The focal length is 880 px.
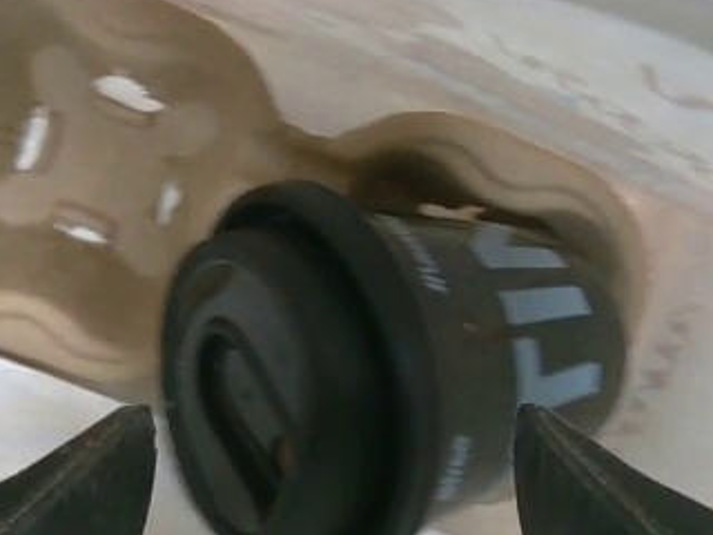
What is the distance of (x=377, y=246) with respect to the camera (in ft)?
0.62

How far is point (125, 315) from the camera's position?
281 mm

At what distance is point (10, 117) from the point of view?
283 millimetres

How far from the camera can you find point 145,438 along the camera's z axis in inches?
5.73

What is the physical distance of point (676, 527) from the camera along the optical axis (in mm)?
93

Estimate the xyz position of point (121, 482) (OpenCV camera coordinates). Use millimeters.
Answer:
(-35, 32, 129)

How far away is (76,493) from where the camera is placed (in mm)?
107

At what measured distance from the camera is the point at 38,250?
0.28 meters

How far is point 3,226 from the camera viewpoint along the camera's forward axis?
279mm

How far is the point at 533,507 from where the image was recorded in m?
0.13
